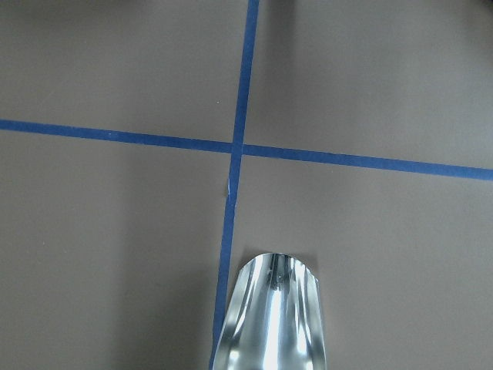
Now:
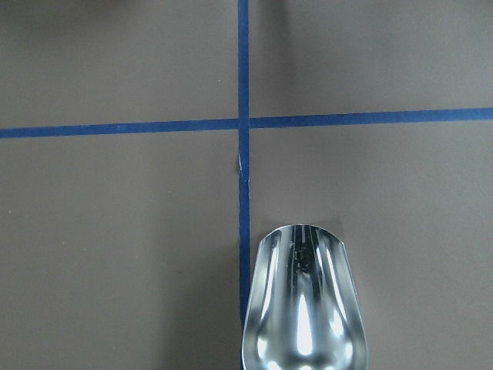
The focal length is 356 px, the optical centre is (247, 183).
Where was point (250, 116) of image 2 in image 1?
[244, 142]
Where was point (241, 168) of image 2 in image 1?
[229, 192]
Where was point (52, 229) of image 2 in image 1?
[33, 227]
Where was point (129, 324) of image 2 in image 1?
[106, 326]
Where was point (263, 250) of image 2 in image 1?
[243, 273]
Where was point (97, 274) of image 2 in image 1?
[77, 276]
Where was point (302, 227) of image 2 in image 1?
[281, 256]
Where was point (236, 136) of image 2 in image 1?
[228, 160]
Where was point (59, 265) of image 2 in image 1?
[39, 264]
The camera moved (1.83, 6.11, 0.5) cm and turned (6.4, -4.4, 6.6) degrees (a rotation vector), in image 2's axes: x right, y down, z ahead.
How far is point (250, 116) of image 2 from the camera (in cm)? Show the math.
In image 1: (244, 142)
Lens distortion: small
Corrected for the turn = (244, 142) rotated by (-6.4, 4.4, -6.6) degrees = (269, 181)
Disparity in y = 181 - 116 = 65 px
Pixels from centre = 181 - 183 = -2 px
Depth = (focal length * move down - pixels from centre * move ahead) / disparity = (356 * 6.11 - (-2) * 0.5) / 65 = (2175.16 - (-1)) / 65 = 2176.16 / 65 = 33.5 cm
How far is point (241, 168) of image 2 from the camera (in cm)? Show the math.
In image 1: (229, 192)
Lens distortion: small
Corrected for the turn = (229, 192) rotated by (-6.4, 4.4, -6.6) degrees = (260, 232)
Disparity in y = 232 - 168 = 64 px
Pixels from centre = 232 - 183 = 49 px
Depth = (focal length * move down - pixels from centre * move ahead) / disparity = (356 * 6.11 - 49 * 0.5) / 64 = (2175.16 - 24.5) / 64 = 2150.66 / 64 = 33.6 cm
